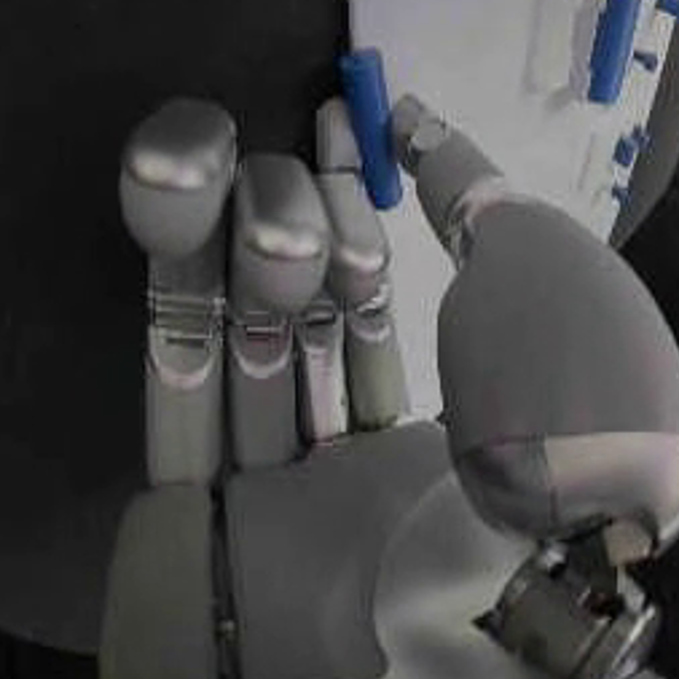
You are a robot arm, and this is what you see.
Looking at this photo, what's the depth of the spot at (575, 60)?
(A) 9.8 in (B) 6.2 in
(B)
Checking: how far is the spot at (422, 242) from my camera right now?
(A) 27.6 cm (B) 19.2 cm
(B)
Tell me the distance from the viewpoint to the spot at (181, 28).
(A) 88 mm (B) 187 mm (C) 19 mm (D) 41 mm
(A)
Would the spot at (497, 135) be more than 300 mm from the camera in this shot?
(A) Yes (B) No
(B)
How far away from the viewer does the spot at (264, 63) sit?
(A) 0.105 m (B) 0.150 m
(A)
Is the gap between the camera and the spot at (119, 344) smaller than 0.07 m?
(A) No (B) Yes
(A)
